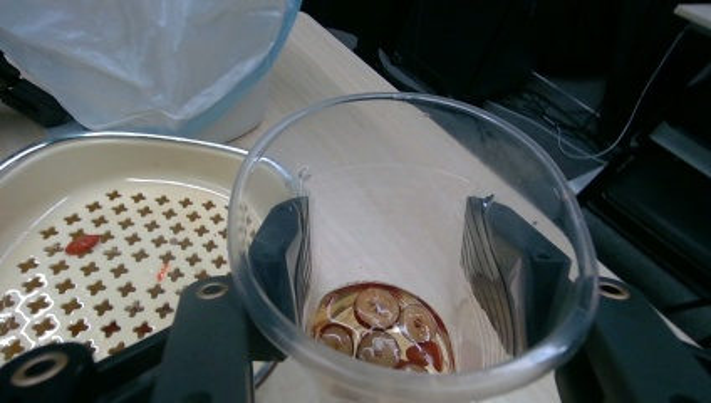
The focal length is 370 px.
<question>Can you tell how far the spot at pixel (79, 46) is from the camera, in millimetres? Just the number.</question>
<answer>245</answer>
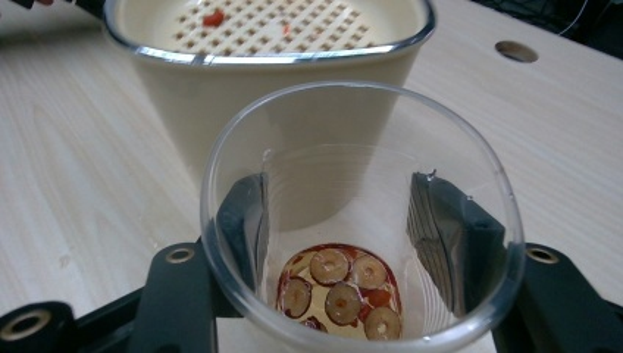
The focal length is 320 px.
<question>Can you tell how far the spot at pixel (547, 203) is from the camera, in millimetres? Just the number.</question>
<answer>241</answer>
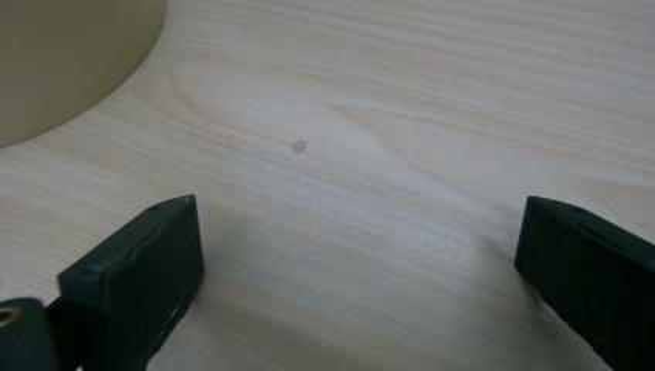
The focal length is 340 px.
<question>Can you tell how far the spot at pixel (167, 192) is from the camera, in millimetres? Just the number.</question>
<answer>109</answer>
